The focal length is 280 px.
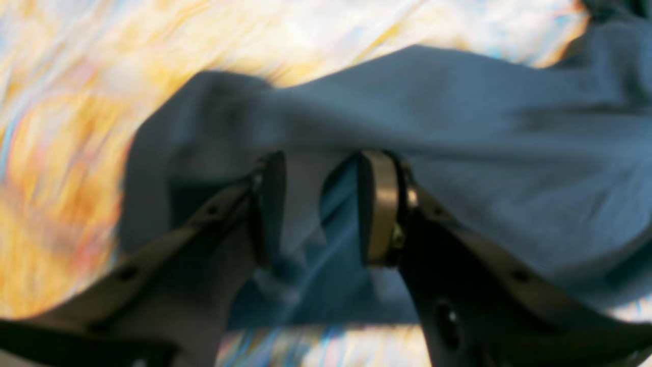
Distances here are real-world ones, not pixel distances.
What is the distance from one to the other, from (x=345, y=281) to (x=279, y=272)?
0.110 feet

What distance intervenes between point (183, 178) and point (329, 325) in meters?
0.104

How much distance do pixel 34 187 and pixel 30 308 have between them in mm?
57

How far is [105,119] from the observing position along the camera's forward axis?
0.136 meters

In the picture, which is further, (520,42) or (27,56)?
(520,42)

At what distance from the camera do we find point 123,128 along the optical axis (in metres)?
0.137

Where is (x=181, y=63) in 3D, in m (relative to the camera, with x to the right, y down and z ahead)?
(-0.077, -0.063, 0.142)

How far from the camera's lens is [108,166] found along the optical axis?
0.443ft

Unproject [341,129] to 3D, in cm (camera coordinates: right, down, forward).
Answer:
(0.5, -2.9, 14.0)

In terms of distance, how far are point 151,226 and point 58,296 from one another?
56mm

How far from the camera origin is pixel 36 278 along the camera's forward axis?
12.8 cm

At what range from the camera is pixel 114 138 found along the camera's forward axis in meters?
0.136

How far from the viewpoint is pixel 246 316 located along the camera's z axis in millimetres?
137

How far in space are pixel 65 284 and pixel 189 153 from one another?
86 mm

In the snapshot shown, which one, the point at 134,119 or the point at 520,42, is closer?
the point at 134,119

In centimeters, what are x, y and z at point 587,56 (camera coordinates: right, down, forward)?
(15.7, -8.0, 16.7)

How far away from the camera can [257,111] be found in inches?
5.44

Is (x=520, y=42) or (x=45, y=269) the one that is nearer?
(x=45, y=269)

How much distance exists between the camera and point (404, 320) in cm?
14.8

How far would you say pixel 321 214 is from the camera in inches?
5.46

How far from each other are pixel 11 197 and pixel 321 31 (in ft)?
0.572
